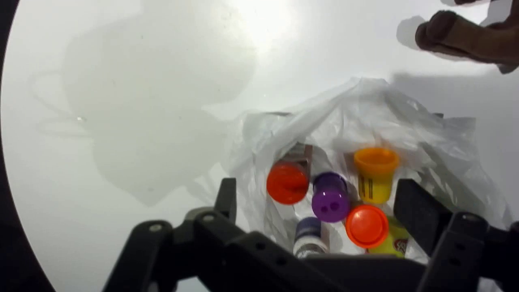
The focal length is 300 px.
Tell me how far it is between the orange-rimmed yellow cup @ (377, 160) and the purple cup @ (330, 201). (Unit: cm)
7.5 cm.
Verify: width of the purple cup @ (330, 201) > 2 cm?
Yes.
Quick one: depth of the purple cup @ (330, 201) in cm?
35.5 cm.
